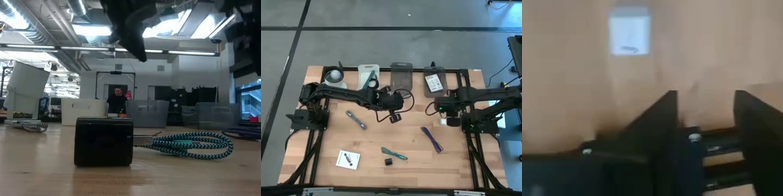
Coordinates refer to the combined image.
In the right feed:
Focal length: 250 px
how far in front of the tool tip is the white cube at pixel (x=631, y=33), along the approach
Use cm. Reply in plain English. The approach depth from the fingertips to the white cube at pixel (x=631, y=33) is about 11.1 centimetres.
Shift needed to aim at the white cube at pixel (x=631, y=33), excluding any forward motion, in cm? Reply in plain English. Getting the TCP in line with the white cube at pixel (x=631, y=33) takes 4.9 centimetres to the left and 0.3 centimetres up.
